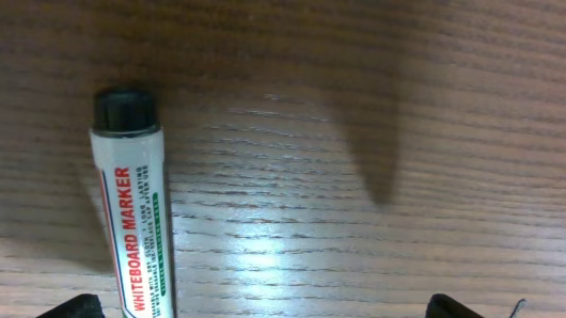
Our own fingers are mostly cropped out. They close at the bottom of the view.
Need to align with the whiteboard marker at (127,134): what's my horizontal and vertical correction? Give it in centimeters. 2.7 left, 5.0 up
